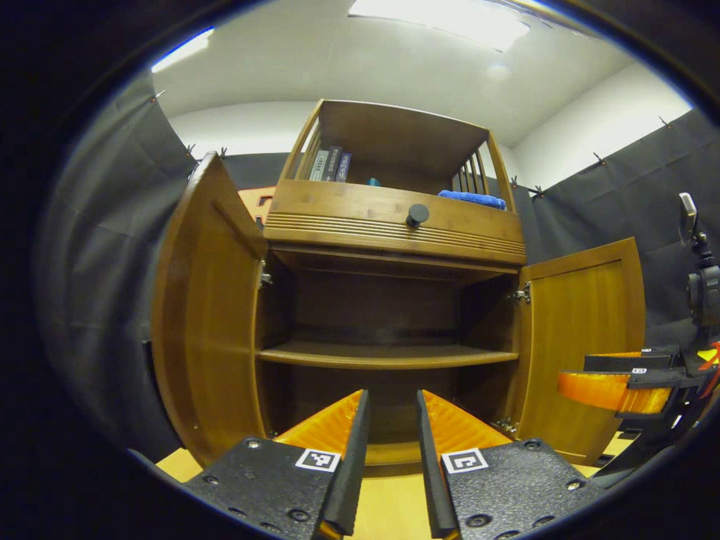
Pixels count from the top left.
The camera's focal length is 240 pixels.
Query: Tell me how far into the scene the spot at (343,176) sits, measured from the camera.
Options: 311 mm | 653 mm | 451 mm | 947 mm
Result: 653 mm
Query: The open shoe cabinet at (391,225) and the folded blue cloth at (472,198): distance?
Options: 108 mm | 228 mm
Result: 228 mm
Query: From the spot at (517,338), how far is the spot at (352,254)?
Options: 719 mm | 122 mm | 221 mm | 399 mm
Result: 399 mm
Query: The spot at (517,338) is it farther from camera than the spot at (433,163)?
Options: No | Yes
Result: No
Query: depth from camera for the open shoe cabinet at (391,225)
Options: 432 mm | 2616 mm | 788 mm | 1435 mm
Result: 432 mm
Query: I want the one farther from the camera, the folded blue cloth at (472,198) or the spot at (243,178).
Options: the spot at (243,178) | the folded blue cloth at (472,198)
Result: the spot at (243,178)
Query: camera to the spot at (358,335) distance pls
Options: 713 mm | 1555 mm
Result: 713 mm
